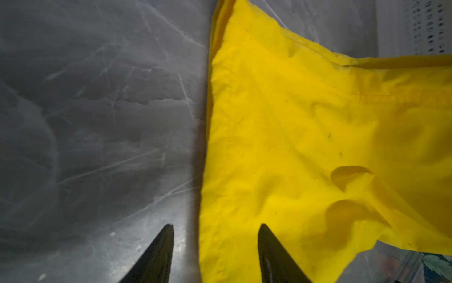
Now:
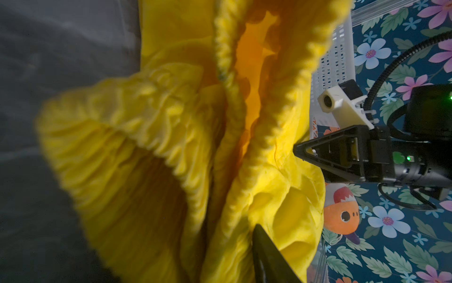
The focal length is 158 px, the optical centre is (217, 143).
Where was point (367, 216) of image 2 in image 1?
out of view
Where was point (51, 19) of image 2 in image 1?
[161, 135]
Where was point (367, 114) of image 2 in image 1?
out of view
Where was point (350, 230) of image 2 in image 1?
out of view
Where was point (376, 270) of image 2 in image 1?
out of view
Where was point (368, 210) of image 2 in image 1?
out of view
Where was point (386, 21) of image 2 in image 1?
out of view
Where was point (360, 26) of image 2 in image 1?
out of view
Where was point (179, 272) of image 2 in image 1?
moved
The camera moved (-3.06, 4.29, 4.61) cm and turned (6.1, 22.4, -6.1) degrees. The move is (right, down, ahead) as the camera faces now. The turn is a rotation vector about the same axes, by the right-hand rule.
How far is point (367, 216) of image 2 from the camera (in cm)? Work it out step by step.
In image 1: out of view, so can't triangulate
Depth ≈ 53.3 cm
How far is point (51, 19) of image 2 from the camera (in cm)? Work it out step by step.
In image 1: (161, 135)
Lens distortion: small, but non-square pixels can throw off triangulation
Depth ≈ 5.9 cm
